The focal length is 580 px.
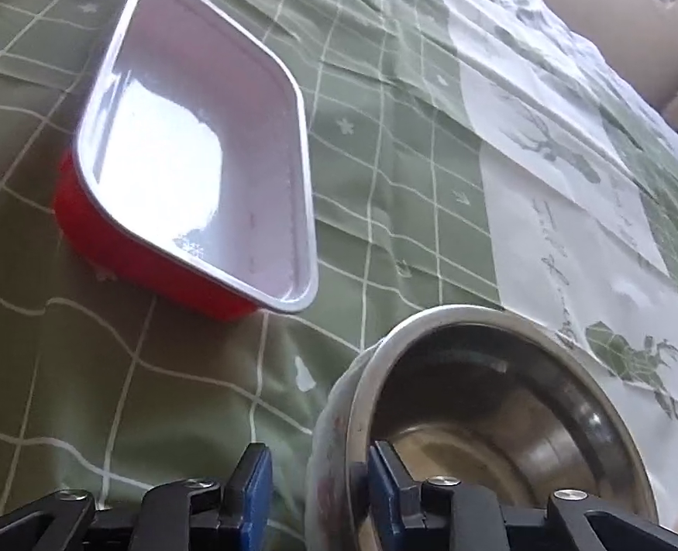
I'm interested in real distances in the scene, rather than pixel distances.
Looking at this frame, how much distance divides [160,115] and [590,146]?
23.43 inches

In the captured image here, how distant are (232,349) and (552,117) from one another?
0.579m

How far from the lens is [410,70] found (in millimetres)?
504

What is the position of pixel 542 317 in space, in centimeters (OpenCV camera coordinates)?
(13.7, 2.7, 37.2)

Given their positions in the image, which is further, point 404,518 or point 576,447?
point 576,447

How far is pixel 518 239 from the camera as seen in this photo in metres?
0.420

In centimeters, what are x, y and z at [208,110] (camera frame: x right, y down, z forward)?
(-7.1, -9.2, 30.5)

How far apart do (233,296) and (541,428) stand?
13.5 cm

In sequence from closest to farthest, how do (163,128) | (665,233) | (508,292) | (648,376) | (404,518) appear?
(404,518) → (163,128) → (508,292) → (648,376) → (665,233)

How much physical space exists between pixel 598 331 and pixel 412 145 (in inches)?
7.76

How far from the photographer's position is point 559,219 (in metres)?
0.486

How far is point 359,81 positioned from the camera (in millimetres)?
431

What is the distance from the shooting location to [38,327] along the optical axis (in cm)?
18.9

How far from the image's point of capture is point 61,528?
0.077 m

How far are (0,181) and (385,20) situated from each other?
459mm

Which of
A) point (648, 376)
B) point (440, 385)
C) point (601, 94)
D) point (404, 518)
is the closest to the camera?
point (404, 518)

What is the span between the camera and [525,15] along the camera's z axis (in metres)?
1.021

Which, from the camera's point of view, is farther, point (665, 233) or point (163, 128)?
point (665, 233)

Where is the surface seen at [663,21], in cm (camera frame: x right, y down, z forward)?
(126.2, -100.6, 184.3)

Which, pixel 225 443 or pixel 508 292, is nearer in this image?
pixel 225 443

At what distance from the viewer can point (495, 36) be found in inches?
30.33

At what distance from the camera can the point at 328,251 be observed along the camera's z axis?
30.2cm

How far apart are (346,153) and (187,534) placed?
0.305 meters
